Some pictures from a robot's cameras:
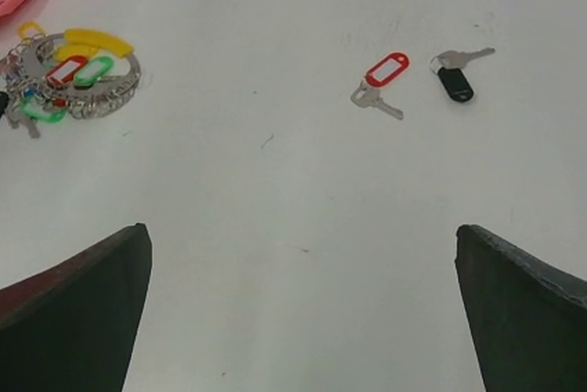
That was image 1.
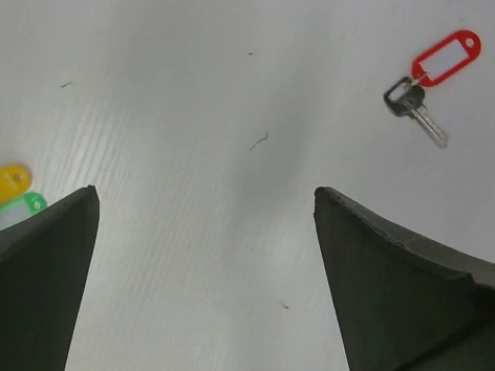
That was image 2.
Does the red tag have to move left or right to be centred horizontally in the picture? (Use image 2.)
left
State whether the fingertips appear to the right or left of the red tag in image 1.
left
